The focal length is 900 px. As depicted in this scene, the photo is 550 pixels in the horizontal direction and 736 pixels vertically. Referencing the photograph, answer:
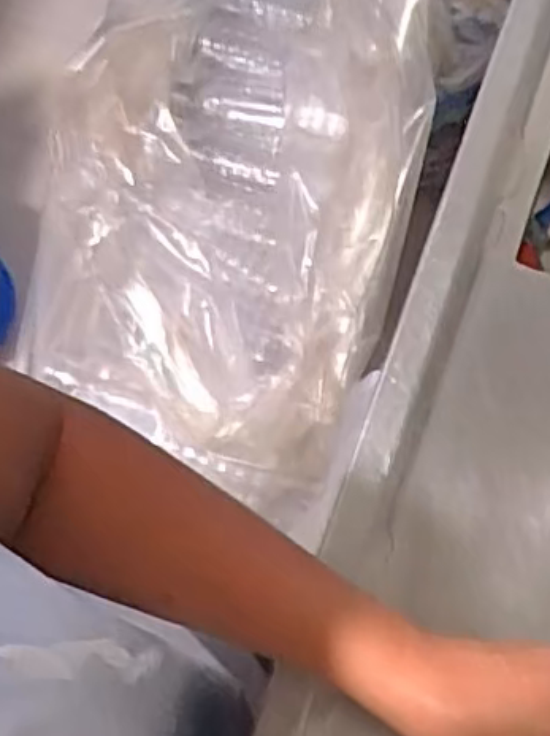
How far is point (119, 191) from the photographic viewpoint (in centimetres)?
81.7

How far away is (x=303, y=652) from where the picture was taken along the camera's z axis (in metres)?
0.413

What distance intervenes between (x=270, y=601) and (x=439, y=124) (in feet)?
3.297

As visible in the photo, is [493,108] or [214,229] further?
[214,229]

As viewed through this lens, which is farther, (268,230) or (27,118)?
(27,118)

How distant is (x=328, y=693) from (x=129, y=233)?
449 mm

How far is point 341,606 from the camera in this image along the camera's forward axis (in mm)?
410

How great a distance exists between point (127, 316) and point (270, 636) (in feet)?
1.230

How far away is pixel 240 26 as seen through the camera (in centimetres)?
96.7

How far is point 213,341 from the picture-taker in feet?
2.485

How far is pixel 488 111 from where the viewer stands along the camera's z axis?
646 mm

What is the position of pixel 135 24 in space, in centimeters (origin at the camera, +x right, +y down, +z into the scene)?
(-11.9, -29.7, 81.0)

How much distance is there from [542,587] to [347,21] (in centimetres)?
49.8

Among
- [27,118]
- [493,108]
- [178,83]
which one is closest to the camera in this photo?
[493,108]

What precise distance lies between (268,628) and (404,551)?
16.0 cm

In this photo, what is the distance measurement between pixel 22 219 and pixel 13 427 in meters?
1.351

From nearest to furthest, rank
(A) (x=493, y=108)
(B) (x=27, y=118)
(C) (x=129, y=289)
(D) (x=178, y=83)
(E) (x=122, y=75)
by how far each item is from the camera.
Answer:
(A) (x=493, y=108) → (C) (x=129, y=289) → (E) (x=122, y=75) → (D) (x=178, y=83) → (B) (x=27, y=118)

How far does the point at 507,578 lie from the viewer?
545 millimetres

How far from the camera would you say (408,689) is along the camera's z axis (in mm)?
402

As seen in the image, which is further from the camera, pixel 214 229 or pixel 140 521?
pixel 214 229

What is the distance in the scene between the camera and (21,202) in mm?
1662

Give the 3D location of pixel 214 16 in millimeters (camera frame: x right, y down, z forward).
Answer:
(-60, -361, 955)

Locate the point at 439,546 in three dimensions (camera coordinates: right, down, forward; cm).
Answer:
(10.2, 11.0, 54.6)
